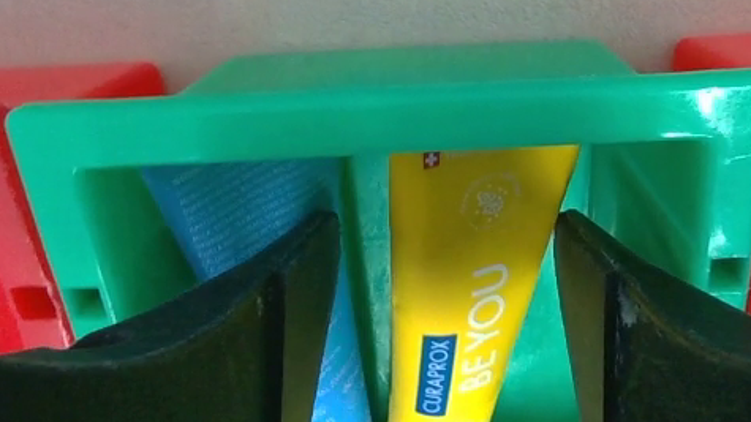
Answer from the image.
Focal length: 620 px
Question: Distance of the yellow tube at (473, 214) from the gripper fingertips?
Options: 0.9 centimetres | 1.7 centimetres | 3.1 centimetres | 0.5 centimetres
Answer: 3.1 centimetres

